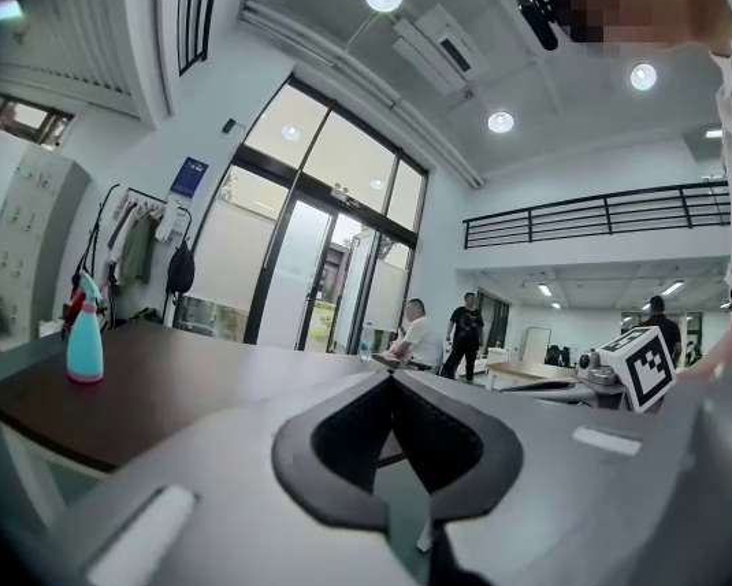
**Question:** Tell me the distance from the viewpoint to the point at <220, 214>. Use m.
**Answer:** 2.247

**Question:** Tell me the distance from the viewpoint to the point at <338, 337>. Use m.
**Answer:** 3.692

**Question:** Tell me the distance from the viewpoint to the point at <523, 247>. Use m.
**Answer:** 3.253

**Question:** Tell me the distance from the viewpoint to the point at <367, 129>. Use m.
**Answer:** 3.245

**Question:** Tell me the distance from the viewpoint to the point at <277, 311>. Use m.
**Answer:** 2.758

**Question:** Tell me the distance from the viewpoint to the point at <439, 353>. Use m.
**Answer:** 2.049

